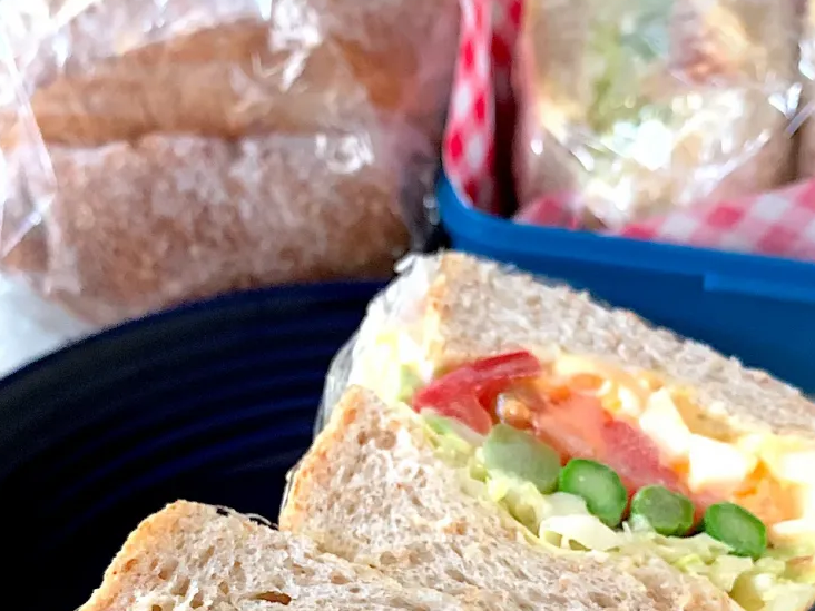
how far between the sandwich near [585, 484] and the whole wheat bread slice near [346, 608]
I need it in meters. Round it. The vector from the sandwich near [585, 484] to the whole wheat bread slice near [346, 608] has a length of 0.06 m.
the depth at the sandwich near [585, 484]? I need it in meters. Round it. The camera depth at the sandwich near [585, 484] is 0.36 m.
